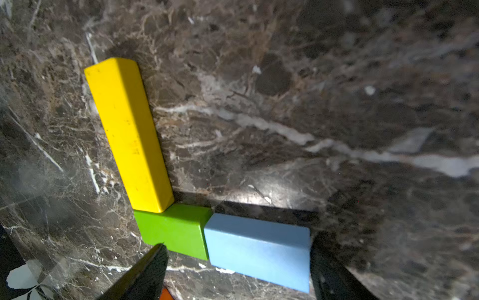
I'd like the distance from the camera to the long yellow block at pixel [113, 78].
Its depth is about 3.5 inches.
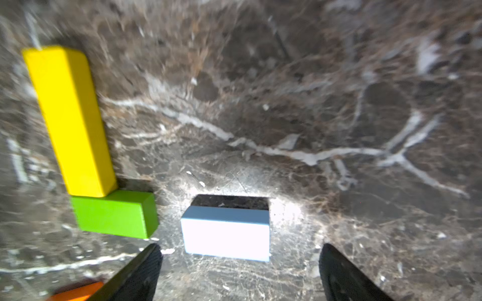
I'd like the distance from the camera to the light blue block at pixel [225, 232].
Its depth is about 4.3 inches.
